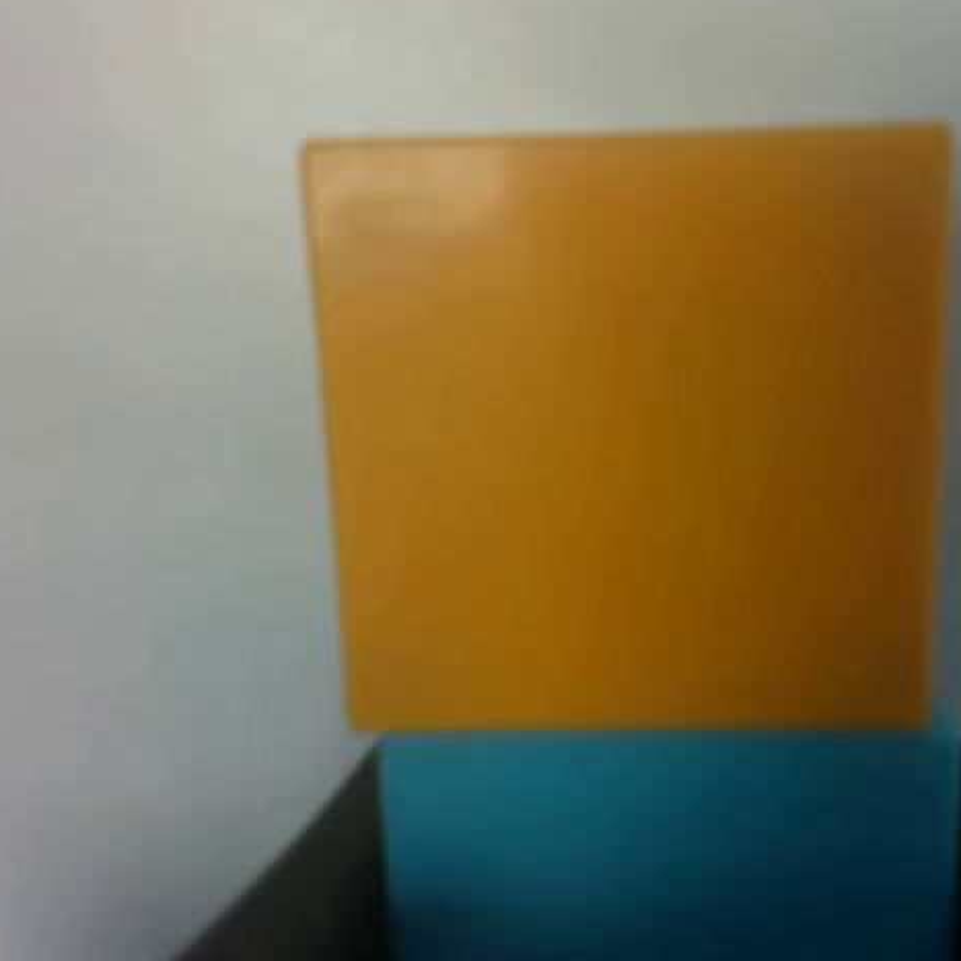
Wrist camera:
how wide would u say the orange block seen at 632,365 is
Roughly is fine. 2in or so.
